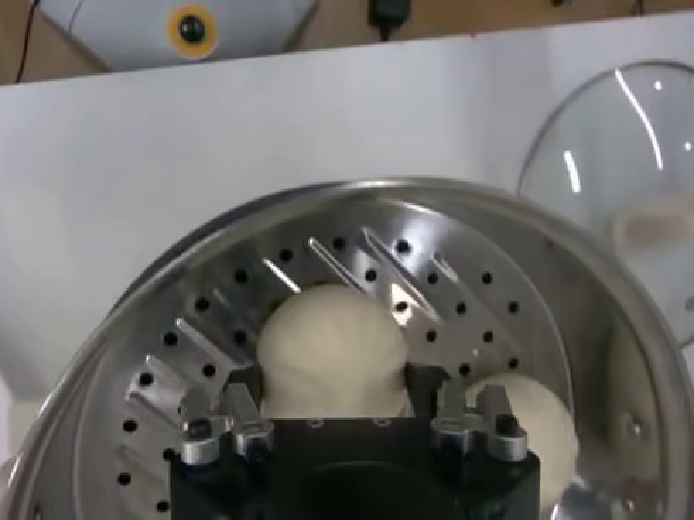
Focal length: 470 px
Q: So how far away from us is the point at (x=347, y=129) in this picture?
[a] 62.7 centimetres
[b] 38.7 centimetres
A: b
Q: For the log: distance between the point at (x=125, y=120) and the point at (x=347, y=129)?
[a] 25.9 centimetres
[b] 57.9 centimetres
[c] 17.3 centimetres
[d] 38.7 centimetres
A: c
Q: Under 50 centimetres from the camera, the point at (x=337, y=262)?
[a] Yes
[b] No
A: a
